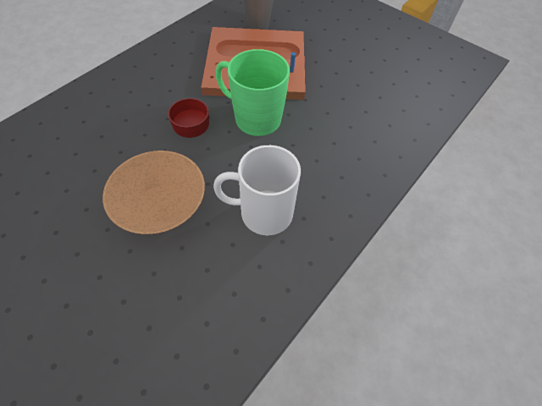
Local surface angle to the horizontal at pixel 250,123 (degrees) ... 85°
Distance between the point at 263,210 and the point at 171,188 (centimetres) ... 18.1cm
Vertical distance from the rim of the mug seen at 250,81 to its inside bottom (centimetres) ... 10.8cm
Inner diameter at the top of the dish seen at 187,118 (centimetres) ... 6.5cm
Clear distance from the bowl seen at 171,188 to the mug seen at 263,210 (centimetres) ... 2.0cm
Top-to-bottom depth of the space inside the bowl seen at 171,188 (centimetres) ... 3.6cm
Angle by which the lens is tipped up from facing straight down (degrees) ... 31°
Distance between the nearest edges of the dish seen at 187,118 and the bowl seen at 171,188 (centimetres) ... 6.3cm
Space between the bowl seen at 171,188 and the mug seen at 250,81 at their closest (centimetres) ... 11.9cm
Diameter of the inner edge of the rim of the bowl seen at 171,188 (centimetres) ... 14.0cm
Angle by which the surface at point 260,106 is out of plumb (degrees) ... 3°
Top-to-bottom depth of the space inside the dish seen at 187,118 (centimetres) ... 2.4cm
